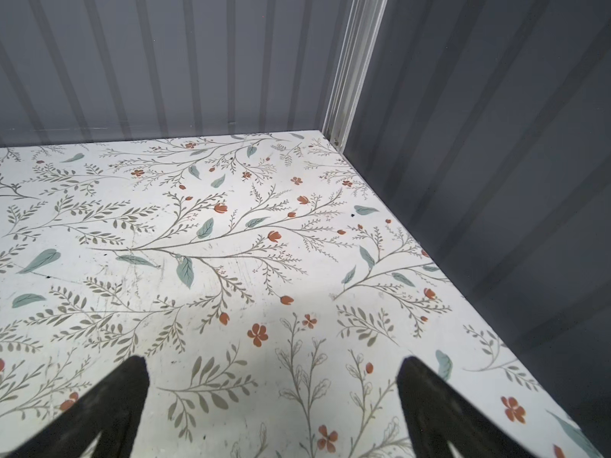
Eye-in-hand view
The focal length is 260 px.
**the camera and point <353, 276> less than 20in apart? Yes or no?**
Yes

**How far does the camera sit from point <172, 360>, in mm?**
About 183mm

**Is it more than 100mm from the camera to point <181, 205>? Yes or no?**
Yes

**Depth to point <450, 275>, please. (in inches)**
About 13.6in

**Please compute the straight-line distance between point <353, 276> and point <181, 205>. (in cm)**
About 20.9cm

